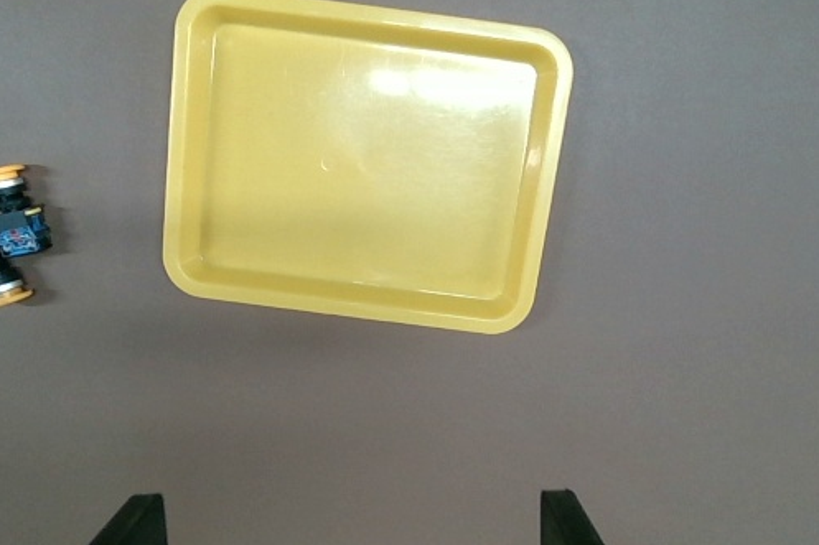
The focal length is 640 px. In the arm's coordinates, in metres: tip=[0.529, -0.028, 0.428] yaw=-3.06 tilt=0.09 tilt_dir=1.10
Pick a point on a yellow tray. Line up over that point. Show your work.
Yellow tray: pixel (365, 152)
Spot straight below the gripper: (401, 246)
Offset right in the picture ≈ -0.031 m
Offset up in the picture ≈ 0.085 m
Picture right, in the arm's axes = (cos(yaw), sin(yaw)) = (cos(-3.06), sin(-3.06)) = (-0.997, -0.082)
Picture up, in the arm's axes = (-sin(yaw), cos(yaw)) = (0.082, -0.997)
Move = offset right × picture right + offset up × picture up = -0.031 × (-0.997, -0.082) + 0.085 × (0.082, -0.997) = (0.038, -0.082) m
New position = tip + move = (0.529, -0.028) + (0.038, -0.082) = (0.567, -0.110) m
Length of the move = √(0.038² + (-0.082)²) = 0.090 m
Lined up before the move (within 0.02 m)? 0.090 ≥ 0.02, so no
